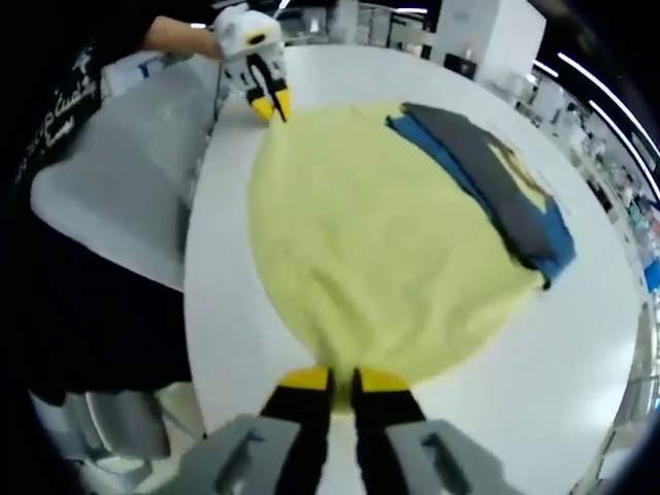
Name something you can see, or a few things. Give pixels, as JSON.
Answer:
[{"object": "grey chair", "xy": [114, 174]}]

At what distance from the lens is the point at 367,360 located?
11.1cm

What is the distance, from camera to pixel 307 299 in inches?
5.40

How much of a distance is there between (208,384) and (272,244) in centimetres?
11.0

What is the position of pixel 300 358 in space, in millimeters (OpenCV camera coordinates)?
(-23, 55, 121)

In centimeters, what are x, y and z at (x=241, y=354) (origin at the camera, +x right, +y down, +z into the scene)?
(-6.1, 5.5, 11.9)

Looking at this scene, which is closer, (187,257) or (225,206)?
(187,257)

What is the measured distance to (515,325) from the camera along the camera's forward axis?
133 millimetres

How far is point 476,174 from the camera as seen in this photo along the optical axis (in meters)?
0.209

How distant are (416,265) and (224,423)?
0.564ft

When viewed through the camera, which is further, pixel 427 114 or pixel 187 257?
pixel 427 114

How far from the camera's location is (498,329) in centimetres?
13.1

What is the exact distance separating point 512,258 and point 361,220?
15.2 cm

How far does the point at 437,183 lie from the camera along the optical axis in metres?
0.196

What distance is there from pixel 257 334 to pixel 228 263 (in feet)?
0.191

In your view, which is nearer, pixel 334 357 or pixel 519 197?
pixel 334 357

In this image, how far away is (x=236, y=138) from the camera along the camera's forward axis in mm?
226

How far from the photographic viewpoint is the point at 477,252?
160 millimetres
